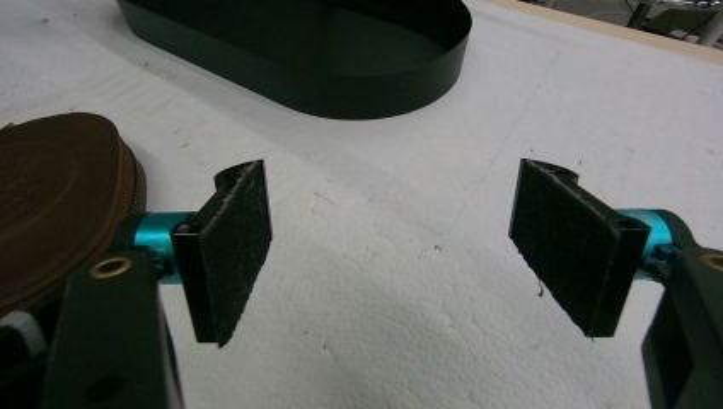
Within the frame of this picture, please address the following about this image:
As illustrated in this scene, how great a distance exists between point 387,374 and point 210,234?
0.271 ft

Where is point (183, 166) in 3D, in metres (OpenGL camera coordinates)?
(-0.093, 0.021, -0.194)

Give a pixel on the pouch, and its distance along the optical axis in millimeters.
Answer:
[58, 196], 144 millimeters

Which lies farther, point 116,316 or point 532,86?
point 532,86

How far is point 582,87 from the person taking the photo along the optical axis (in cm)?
24.0

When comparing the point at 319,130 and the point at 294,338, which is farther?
the point at 319,130

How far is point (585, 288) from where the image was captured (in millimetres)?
82

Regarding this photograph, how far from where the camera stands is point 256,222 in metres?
0.102

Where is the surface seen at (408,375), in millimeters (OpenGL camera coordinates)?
(16, -58, -126)

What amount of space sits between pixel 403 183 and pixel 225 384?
115 millimetres

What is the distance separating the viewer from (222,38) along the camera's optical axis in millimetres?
286

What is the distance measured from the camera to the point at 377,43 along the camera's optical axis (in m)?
0.277

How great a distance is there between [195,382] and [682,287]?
136 mm

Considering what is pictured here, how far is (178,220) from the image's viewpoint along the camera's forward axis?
0.082 meters

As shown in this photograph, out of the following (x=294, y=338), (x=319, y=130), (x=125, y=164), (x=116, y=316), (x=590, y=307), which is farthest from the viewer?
(x=319, y=130)

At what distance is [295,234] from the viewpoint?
0.164m

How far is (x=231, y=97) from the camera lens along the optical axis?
233mm

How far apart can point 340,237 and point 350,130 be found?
0.247 ft
